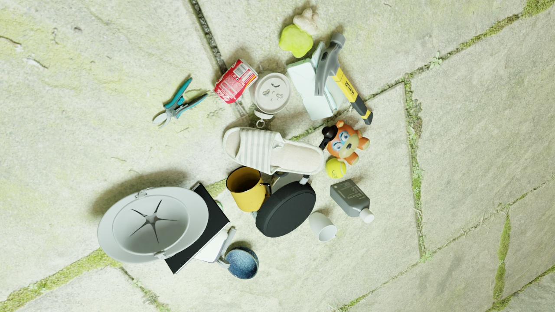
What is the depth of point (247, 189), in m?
1.073
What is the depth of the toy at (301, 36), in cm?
97.1
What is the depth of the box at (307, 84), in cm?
107.3
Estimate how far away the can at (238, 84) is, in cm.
95.5
